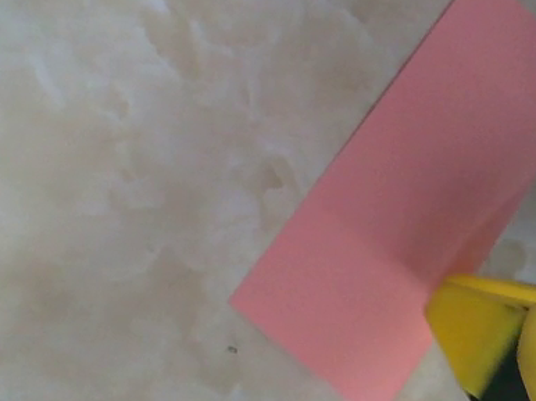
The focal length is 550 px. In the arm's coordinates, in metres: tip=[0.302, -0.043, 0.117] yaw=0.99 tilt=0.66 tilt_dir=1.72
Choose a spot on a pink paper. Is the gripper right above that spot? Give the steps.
Pink paper: pixel (415, 199)
Spot straight below the gripper: (94, 218)
Error right in the image: about 0.146 m
Error up in the image: about -0.004 m
Image right, in the arm's axes = (cos(yaw), sin(yaw)) = (cos(0.99), sin(0.99)) = (0.549, 0.836)
Image up, in the arm's axes = (-sin(yaw), cos(yaw)) = (-0.836, 0.549)
Move = error right * image right + error up * image up = 0.146 * (0.549, 0.836) + (-0.004) * (-0.836, 0.549) = (0.083, 0.120) m
Goal = tip + move = (0.302, -0.043) + (0.083, 0.120) = (0.385, 0.077) m
Distance to move = sqrt(0.083^2 + 0.120^2) = 0.146 m
Lined up (within 0.02 m)? 0.146 >= 0.02, so no
